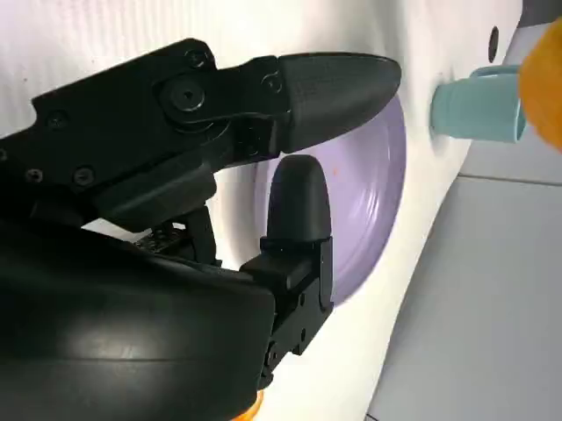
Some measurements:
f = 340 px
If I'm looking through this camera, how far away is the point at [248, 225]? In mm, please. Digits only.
226
